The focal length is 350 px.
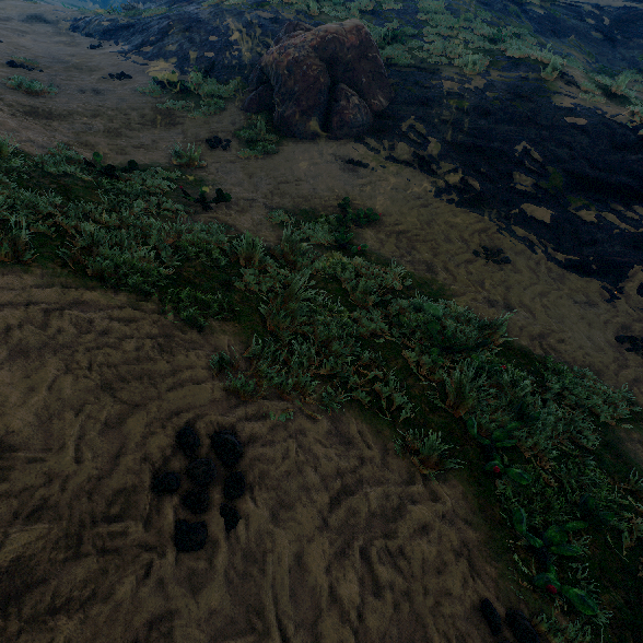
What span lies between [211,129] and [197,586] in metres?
10.2

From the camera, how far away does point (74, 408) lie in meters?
2.10

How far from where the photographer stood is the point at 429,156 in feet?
30.1

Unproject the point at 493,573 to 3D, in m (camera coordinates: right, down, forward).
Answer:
(1.16, 1.71, 2.37)

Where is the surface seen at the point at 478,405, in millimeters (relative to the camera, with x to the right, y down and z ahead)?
(1634, 877, 3676)

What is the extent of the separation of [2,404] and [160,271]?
199cm

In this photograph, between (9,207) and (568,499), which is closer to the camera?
(568,499)

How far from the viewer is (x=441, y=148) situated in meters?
9.35

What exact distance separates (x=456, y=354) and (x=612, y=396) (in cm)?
225

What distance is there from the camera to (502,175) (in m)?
8.69

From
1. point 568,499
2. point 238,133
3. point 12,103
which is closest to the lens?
point 568,499

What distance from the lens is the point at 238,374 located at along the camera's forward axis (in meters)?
2.90

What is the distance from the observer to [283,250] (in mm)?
5184

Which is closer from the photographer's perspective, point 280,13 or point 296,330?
point 296,330

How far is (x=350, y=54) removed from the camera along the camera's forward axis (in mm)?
9750

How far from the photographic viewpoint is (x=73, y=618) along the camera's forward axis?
1.42 m

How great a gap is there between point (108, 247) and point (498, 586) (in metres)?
4.40

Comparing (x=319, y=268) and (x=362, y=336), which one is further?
(x=319, y=268)

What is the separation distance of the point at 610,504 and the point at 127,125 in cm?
1091

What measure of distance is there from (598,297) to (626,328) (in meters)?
0.79

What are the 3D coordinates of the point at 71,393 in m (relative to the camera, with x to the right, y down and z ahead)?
(-1.57, 0.45, 2.16)

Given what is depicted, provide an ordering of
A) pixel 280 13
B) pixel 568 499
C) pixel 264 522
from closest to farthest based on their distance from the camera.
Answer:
pixel 264 522
pixel 568 499
pixel 280 13

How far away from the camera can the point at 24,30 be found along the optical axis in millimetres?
15128
